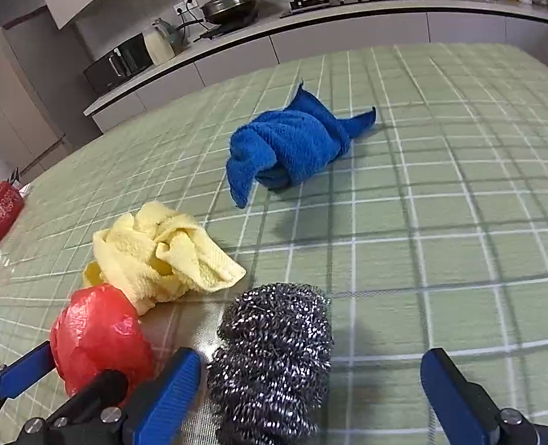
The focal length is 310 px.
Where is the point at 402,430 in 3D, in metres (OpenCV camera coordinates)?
(0.050, 0.081, 0.094)

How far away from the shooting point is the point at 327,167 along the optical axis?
0.22 m

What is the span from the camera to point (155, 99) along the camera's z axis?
5.457 ft

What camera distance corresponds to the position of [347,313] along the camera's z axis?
140 mm

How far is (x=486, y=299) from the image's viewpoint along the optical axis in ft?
0.39

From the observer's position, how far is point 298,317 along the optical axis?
0.11 metres

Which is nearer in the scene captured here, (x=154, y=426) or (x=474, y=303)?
(x=154, y=426)

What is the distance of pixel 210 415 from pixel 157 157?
1.007 feet

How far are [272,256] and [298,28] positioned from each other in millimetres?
1464

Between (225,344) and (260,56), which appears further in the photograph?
(260,56)

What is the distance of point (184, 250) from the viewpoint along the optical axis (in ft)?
0.55

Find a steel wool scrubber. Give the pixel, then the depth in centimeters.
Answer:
(270, 362), 9.8 centimeters

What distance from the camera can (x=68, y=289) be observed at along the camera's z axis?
0.804ft

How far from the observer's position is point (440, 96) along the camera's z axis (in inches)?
9.99

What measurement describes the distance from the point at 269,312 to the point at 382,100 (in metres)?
0.25

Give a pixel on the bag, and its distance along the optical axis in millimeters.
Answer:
(100,342), 120 millimeters

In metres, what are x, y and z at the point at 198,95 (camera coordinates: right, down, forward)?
(-0.129, -0.215, 0.479)

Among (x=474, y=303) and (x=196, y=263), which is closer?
(x=474, y=303)
